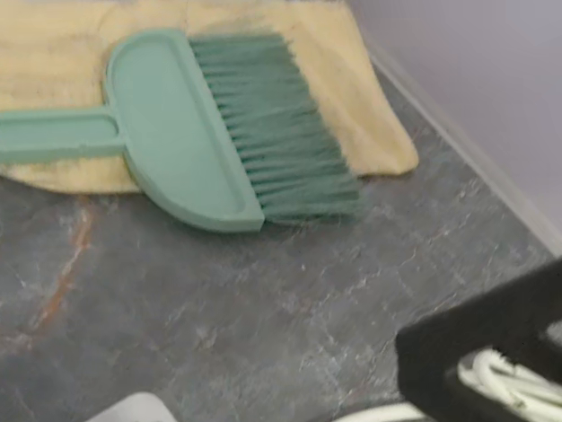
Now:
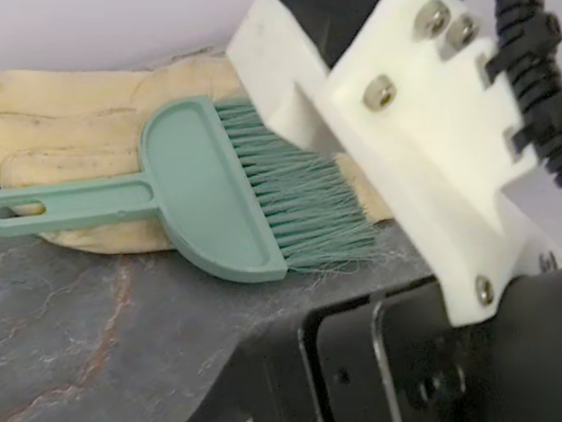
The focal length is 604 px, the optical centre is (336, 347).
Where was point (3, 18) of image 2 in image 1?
out of view
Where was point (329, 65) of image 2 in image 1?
moved
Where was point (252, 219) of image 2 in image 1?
[227, 163]
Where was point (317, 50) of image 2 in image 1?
moved
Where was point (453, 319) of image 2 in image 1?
moved
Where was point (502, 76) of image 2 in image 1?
moved
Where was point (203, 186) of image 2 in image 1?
[174, 125]
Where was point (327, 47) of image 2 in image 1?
moved
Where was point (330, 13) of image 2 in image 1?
moved
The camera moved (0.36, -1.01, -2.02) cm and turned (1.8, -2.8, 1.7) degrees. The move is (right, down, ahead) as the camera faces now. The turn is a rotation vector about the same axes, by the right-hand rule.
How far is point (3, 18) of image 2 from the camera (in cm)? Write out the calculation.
Match in image 1: out of view, so can't triangulate
Depth ≈ 34.7 cm
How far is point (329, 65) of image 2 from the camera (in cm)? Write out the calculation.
Match in image 1: it moved, so can't triangulate
Depth ≈ 10.4 cm
